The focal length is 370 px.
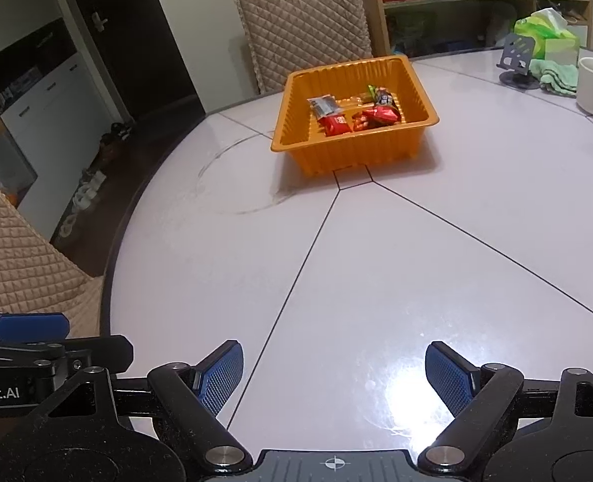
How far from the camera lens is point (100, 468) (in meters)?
0.05

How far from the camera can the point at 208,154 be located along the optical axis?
653 millimetres

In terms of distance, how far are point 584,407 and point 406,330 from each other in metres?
0.27

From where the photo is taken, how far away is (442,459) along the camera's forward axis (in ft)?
0.17

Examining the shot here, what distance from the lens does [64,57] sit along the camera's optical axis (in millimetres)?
2352

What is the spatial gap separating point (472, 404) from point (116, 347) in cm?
16.3

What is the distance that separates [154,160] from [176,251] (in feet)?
7.19

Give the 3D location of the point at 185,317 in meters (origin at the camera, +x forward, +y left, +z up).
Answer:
(0.409, 0.127, -0.085)

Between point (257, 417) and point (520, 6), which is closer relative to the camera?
point (257, 417)

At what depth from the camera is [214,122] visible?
29.38 inches

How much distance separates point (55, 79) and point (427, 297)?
2.92m

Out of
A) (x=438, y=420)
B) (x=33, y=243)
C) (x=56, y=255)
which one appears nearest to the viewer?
(x=438, y=420)

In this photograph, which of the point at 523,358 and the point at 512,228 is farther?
the point at 512,228

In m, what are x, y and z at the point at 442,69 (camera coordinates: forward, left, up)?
(0.673, -0.292, 0.358)

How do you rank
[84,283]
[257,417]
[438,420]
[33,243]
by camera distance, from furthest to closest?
[84,283] > [33,243] > [257,417] > [438,420]

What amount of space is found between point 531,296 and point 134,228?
553 millimetres

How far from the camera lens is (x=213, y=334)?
382 millimetres

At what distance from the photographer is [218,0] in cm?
126.0

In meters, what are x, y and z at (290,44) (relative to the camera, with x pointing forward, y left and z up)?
(1.207, 0.034, 0.697)

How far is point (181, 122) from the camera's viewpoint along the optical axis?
2.73 meters

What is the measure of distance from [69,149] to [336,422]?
274.6cm

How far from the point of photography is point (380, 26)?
1.04 m

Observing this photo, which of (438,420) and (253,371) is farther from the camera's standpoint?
(253,371)
